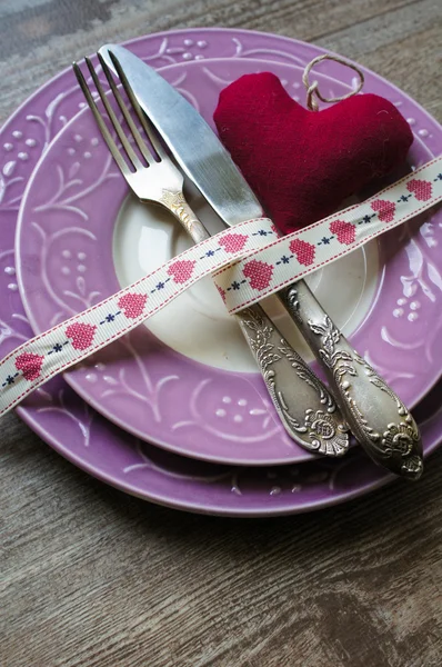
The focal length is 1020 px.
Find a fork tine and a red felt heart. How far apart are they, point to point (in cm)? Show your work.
Fork tine: at (100, 120), depth: about 44.0 cm
Red felt heart: at (308, 146), depth: about 42.1 cm
Offset in the image plane: about 8.9 cm
Depth offset = 44.0 - 42.1 = 1.9 cm
Distance = sqrt(offset in the image plane^2 + depth offset^2) = sqrt(8.9^2 + 1.9^2) = 9.1 cm
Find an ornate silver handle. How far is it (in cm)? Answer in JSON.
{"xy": [280, 366], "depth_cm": 39.9}
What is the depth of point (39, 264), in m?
0.41
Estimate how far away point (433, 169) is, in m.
0.44
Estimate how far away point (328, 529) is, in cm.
41.4
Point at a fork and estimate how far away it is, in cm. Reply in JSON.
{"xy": [253, 320], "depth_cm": 40.9}
